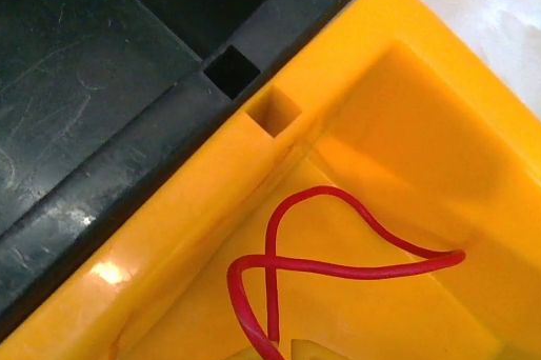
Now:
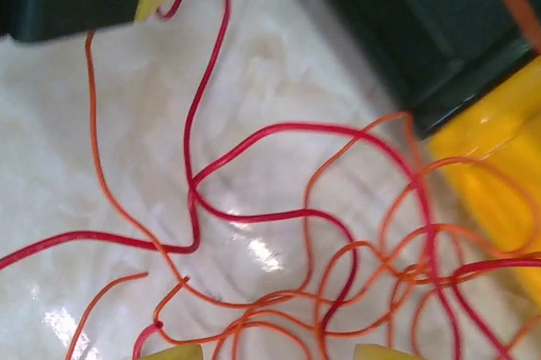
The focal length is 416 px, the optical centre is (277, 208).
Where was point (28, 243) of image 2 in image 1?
out of view
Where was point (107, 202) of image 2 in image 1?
out of view
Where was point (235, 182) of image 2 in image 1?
out of view
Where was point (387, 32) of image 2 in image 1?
out of view
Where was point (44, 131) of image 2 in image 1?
out of view
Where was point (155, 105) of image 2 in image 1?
out of view
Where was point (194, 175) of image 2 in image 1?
out of view
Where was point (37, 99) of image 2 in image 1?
out of view
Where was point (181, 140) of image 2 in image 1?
out of view
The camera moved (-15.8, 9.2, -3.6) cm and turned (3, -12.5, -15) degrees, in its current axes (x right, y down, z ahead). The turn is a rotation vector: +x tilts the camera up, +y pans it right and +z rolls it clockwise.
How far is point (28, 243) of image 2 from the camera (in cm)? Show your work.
Match in image 1: out of view, so can't triangulate
Depth by eye ≈ 17.4 cm
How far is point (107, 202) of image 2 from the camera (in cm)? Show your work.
Match in image 1: out of view, so can't triangulate
Depth by eye ≈ 17.6 cm
